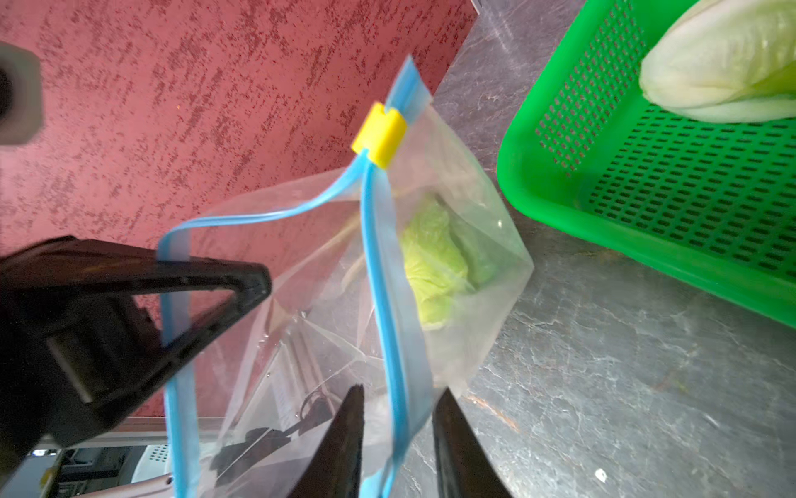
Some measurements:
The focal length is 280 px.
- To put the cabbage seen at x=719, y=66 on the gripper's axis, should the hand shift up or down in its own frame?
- up
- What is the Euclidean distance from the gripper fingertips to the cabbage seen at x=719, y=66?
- 0.286 m
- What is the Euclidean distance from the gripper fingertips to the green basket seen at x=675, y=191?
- 0.282 m
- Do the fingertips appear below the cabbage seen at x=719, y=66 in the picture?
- yes
